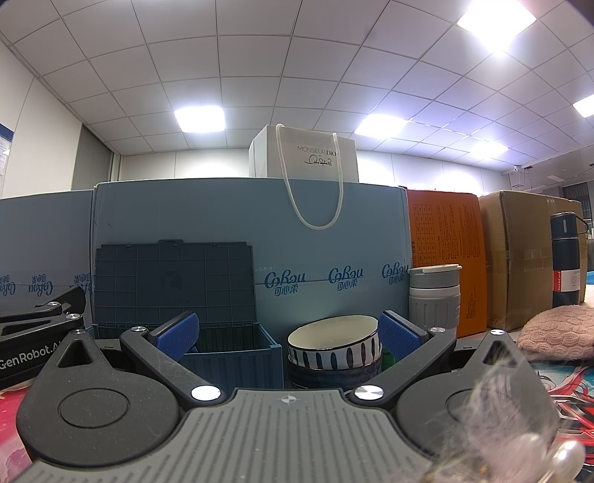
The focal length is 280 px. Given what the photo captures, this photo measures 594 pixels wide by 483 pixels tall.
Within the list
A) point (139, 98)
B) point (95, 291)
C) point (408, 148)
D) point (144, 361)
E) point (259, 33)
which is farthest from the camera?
point (408, 148)

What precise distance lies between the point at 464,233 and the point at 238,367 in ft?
1.559

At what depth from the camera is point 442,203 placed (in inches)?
18.29

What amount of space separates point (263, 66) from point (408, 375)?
2.682m

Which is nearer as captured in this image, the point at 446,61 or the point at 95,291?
the point at 95,291

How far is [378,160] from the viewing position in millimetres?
4120

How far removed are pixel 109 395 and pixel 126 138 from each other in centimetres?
409.2

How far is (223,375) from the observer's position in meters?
0.205

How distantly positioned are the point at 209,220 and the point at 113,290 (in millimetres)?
151

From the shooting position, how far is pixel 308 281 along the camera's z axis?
0.364 metres

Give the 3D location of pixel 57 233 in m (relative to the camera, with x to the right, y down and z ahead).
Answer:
(-0.336, -0.020, 0.300)

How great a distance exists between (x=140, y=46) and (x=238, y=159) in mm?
2449

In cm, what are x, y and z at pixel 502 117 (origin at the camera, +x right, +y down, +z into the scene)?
(287.8, -173.4, 259.8)

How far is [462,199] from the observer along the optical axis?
46.9cm

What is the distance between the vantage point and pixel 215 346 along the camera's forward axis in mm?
302

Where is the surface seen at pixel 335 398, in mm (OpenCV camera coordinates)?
(10, 33, 54)

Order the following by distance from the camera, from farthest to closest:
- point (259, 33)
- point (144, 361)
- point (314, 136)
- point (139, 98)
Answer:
point (139, 98) → point (259, 33) → point (314, 136) → point (144, 361)

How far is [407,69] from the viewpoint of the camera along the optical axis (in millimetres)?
2087

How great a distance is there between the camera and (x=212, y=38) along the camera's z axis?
167.1 cm

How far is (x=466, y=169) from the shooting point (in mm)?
4372

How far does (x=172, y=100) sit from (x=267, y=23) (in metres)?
1.441

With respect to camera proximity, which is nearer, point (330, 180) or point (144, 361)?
point (144, 361)

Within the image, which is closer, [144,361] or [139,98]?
[144,361]
